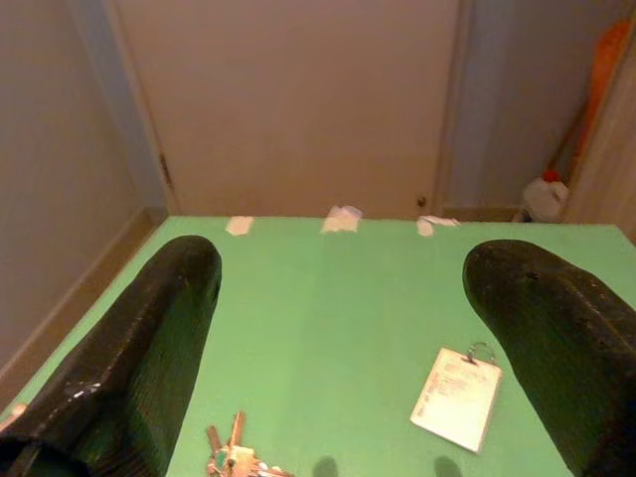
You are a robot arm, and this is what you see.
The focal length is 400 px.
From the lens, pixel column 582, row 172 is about 33 inches away.
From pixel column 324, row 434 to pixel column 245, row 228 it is 12 inches.
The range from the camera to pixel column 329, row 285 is 17 inches.
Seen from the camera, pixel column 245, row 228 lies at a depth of 22 inches.
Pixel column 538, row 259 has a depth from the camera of 3 inches.
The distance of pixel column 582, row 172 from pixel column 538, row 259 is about 36 inches.
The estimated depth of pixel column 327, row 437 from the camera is 12 inches.
